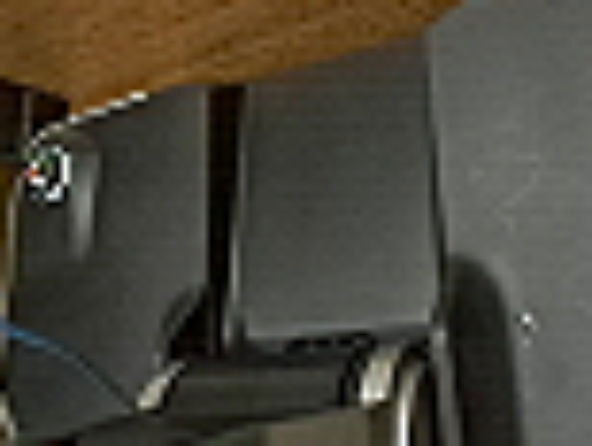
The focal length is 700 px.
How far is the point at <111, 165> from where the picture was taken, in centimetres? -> 62.8 centimetres
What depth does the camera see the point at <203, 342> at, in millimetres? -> 539 millimetres
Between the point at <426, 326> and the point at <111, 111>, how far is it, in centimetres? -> 35.4 centimetres
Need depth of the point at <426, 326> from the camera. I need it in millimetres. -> 469 millimetres
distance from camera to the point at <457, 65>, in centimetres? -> 47.1 centimetres
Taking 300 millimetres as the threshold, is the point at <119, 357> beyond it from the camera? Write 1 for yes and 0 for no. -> 1
